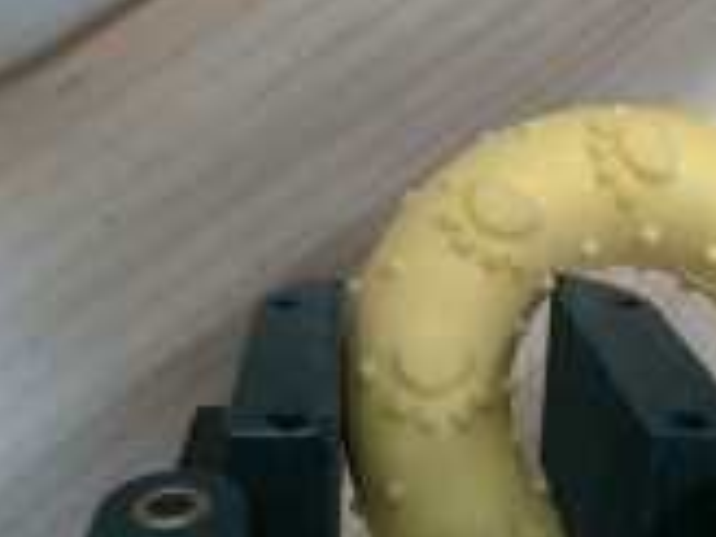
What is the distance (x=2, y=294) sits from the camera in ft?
0.502

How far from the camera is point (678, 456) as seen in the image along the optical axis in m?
0.072

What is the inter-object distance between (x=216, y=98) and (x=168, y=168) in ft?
0.052

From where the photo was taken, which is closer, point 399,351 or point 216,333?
point 399,351

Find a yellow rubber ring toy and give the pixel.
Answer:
(652, 242)

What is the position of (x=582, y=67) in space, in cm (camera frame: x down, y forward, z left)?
(-3.7, 17.6, -4.1)

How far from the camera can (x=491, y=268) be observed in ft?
0.287

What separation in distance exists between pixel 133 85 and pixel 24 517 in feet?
0.247

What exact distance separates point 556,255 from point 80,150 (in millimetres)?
100

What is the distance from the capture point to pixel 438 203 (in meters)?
0.091

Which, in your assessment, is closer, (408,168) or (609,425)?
(609,425)

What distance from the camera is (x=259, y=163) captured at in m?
0.164

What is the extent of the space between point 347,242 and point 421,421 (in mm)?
79

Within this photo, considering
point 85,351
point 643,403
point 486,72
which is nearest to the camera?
point 643,403

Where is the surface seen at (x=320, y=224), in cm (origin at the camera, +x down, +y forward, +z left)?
(-0.7, 16.1, 0.6)

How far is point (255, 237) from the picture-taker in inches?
6.28

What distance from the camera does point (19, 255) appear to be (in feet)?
0.510

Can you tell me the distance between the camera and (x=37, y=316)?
0.499 feet
